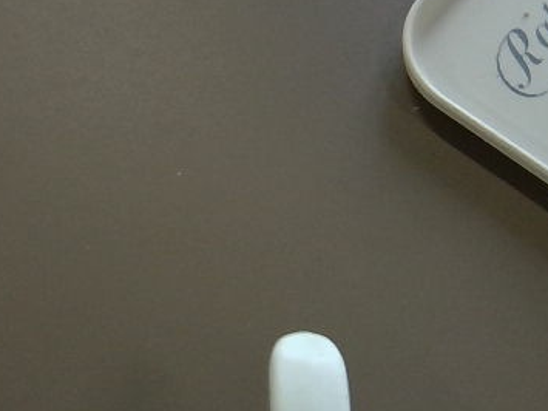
Can you tell if the spot at (473,404) is closer to the camera than the spot at (437,45)?
yes

The spot at (94,353) is how far from the camera, in centimeters? Roughly is fine. Spell it out.
twenty-five centimetres

At what distance from the camera does the spot at (287,13) appear, in centimeters? Roughly is fine. Spell it out.
thirty centimetres

Quick check: how far is the spot at (473,404) from the spot at (289,197), in centimeters? Roughly is fine. Spell it out.
ten centimetres

what depth is the spot at (340,323) at
(in centimeters) Roughly is fine. Spell it out.
twenty-six centimetres

How distant is the spot at (94,353) from the spot at (437,45), in centimeters? Roughly is fine. Spell it out.
eighteen centimetres

